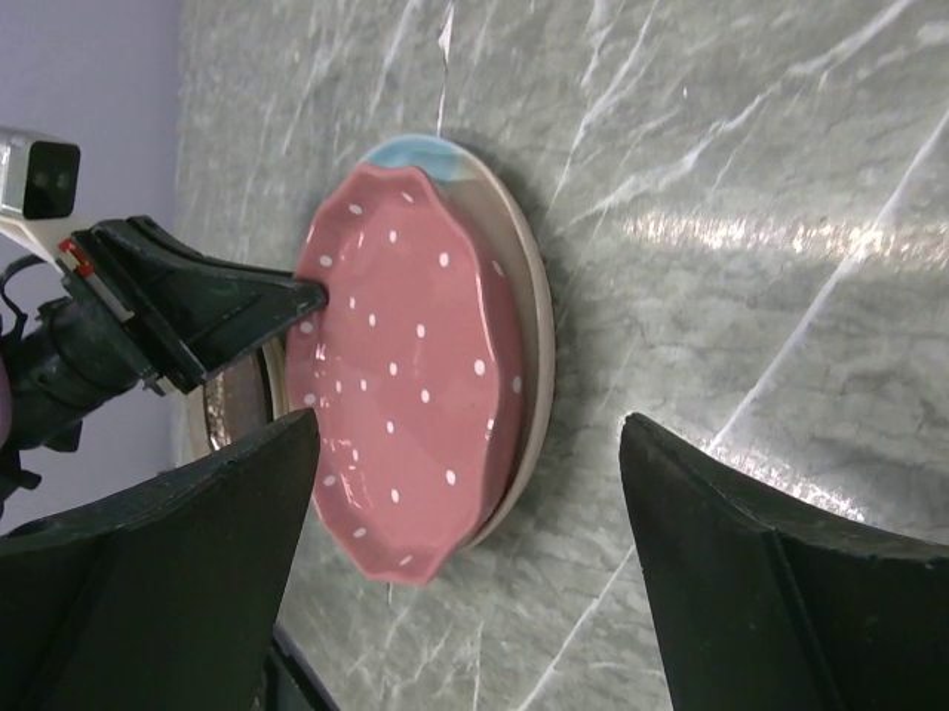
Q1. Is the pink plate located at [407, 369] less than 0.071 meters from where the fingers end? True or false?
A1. false

